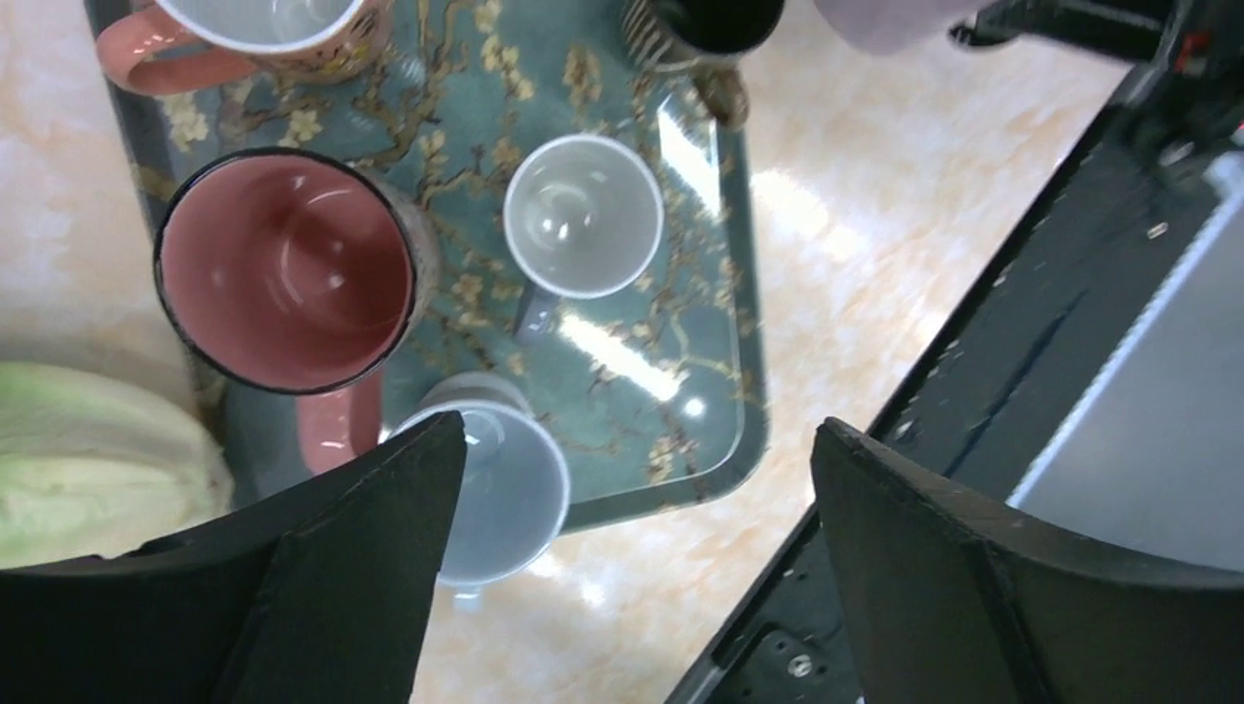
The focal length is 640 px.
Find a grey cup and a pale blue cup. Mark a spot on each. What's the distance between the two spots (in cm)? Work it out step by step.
Grey cup: at (584, 216), depth ~ 32.7 cm
Pale blue cup: at (506, 493), depth ~ 31.5 cm
Gap across the image ~ 14.5 cm
Depth gap = 32.7 - 31.5 = 1.2 cm
Straight-line distance = sqrt(gap across the image**2 + depth gap**2) = sqrt(14.5**2 + 1.2**2) = 14.5 cm
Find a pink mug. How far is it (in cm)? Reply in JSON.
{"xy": [286, 272], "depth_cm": 32.2}
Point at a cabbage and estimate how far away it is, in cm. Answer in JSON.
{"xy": [88, 462], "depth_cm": 25.9}
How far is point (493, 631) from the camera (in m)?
0.396
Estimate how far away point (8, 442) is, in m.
0.252
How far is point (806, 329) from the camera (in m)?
0.408
